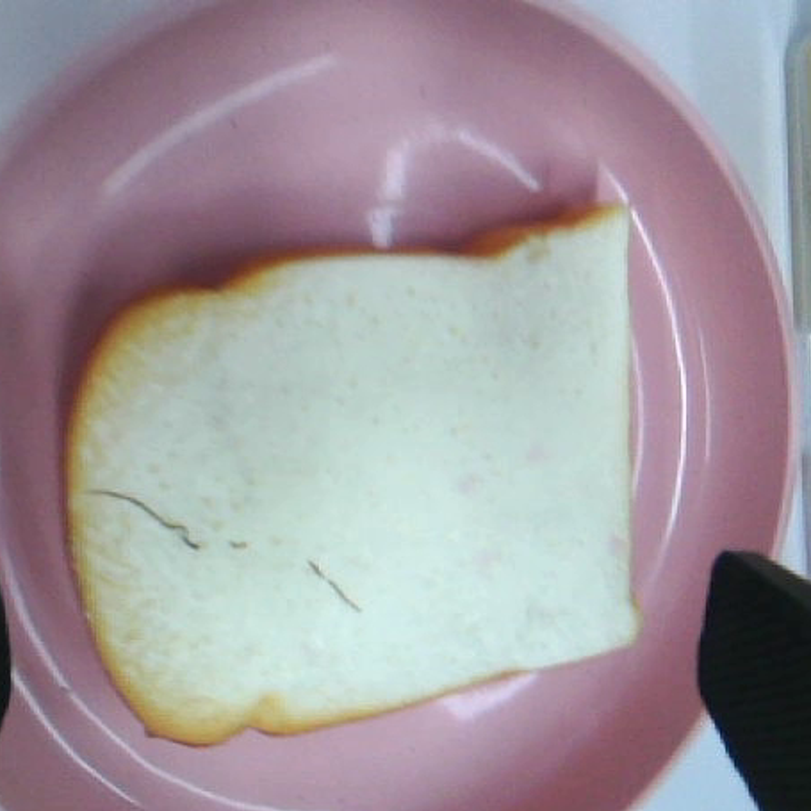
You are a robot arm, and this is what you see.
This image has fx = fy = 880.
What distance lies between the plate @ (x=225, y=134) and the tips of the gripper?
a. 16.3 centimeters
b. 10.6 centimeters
b. 10.6 centimeters
